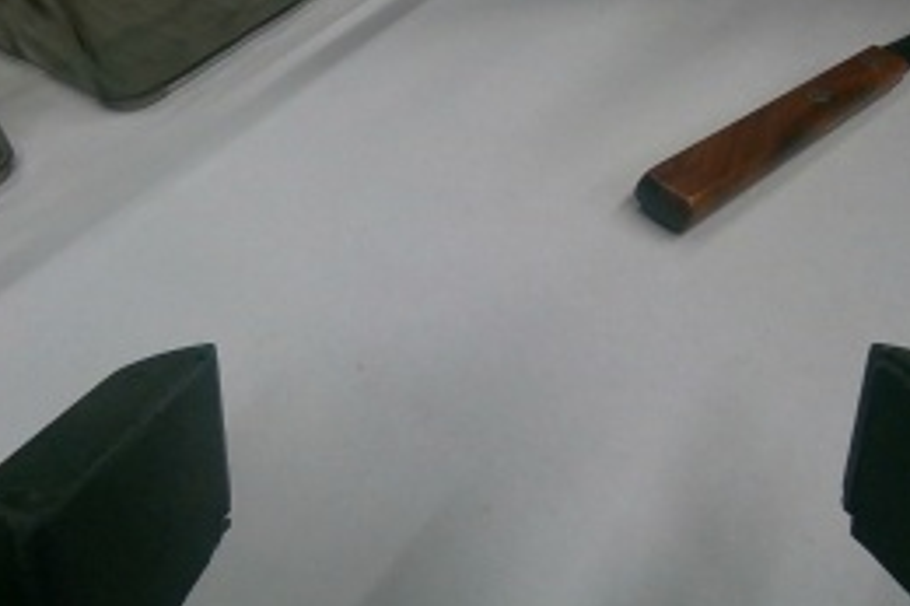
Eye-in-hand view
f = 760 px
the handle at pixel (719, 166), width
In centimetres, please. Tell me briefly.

For the handle at pixel (719, 166), the width is 1.5 centimetres.

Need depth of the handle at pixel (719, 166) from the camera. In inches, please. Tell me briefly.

The distance between the lens and the handle at pixel (719, 166) is 7.1 inches.

